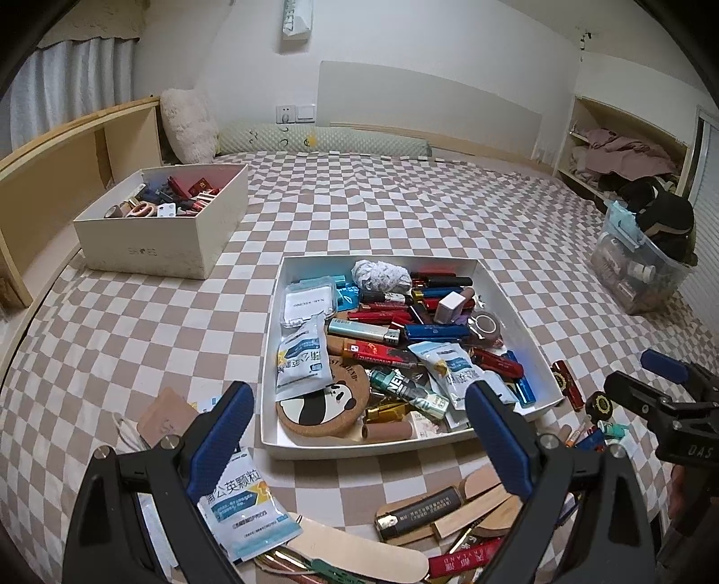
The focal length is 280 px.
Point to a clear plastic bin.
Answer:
(638, 270)

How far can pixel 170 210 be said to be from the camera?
41.5 cm

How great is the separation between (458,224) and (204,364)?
0.591m

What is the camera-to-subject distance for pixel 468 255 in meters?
0.513

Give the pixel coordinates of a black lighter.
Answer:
(420, 512)

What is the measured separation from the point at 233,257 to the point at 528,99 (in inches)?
61.64

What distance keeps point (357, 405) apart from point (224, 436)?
0.556ft

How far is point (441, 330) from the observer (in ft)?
1.015

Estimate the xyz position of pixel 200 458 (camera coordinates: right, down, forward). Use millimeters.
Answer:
(-47, 45, 64)

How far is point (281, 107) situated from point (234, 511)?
1281 mm

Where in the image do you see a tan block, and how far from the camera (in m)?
[164,416], 0.206 m

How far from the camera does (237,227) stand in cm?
52.2

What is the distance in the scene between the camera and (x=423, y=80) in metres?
0.883

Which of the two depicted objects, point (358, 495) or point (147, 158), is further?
point (147, 158)

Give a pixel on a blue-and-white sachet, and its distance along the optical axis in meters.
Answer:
(245,508), 0.165 meters

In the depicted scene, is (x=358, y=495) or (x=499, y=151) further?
(x=499, y=151)

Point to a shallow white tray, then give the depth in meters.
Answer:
(360, 449), 0.206 meters

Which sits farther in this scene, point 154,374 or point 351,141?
point 351,141

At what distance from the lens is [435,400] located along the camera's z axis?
24.3cm

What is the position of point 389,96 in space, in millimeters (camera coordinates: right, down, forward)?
(141, -919, 934)

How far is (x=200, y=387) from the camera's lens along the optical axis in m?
0.262

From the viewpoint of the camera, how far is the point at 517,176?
103.4cm

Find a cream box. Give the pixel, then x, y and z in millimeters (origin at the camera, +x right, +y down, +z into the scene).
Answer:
(166, 225), at (-280, -123, 324)
